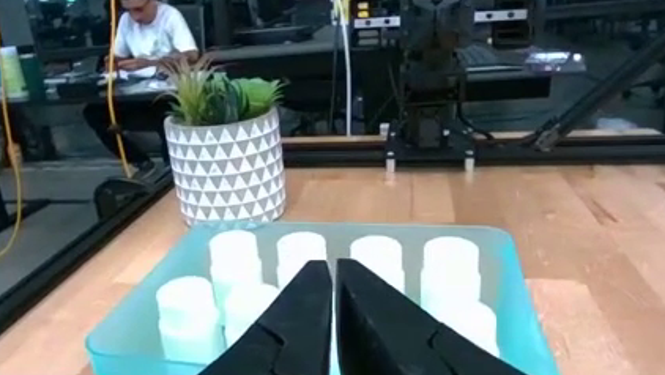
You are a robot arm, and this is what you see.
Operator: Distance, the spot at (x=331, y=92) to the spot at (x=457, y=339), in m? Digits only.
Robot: 1.070
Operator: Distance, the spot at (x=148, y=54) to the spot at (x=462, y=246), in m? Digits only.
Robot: 2.635
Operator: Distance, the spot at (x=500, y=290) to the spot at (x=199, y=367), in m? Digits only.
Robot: 0.231
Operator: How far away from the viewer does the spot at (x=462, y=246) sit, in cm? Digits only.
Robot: 36.1
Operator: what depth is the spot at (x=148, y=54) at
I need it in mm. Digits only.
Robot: 2647
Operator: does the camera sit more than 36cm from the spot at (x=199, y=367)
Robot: No.
